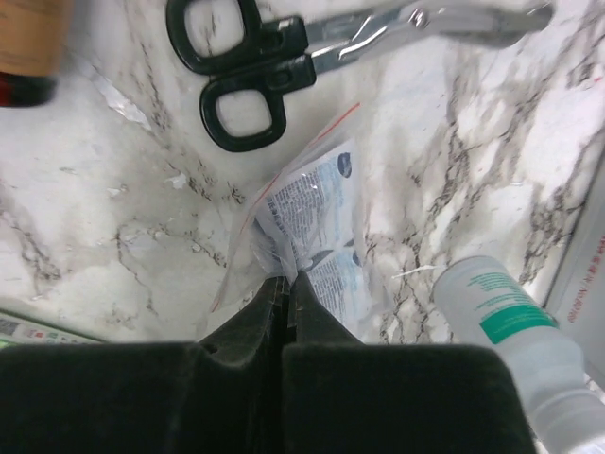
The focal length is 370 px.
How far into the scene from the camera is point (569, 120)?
177 millimetres

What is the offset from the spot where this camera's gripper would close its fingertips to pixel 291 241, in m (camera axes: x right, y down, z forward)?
(0.000, -0.015, 0.003)

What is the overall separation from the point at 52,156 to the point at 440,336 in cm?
23.7

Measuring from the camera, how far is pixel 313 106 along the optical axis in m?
0.154

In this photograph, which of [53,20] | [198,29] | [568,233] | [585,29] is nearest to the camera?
[53,20]

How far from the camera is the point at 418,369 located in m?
0.031

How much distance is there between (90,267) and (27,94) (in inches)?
3.64

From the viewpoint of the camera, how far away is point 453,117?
6.57 inches

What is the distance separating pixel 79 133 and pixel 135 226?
0.148 ft

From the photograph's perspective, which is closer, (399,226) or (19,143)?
(19,143)

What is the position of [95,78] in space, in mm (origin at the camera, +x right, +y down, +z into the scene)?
(-78, -56, 136)

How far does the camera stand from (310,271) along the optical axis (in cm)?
15.8

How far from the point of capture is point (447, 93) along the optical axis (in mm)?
160

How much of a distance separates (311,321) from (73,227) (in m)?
0.132

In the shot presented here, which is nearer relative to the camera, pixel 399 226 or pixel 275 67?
pixel 275 67

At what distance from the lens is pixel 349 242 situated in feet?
0.552

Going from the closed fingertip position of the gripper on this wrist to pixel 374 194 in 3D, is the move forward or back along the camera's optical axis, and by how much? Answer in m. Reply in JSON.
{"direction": "forward", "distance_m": 0.032}

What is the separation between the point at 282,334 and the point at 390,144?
0.373ft

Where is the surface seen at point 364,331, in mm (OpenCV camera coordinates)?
(36, 63, 228)

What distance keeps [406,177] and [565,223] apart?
0.108m

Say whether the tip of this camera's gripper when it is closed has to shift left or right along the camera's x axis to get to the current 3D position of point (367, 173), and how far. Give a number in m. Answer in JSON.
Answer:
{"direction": "right", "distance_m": 0.035}

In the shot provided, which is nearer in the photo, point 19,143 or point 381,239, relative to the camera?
point 19,143

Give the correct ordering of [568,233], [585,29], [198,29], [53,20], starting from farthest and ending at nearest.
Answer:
[568,233] → [585,29] → [198,29] → [53,20]

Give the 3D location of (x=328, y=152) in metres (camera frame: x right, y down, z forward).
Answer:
(0.010, -0.032, 0.153)

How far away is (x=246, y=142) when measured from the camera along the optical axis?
0.506 ft

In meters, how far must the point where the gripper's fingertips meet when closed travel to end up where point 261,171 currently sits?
0.050

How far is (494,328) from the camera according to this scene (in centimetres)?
17.4
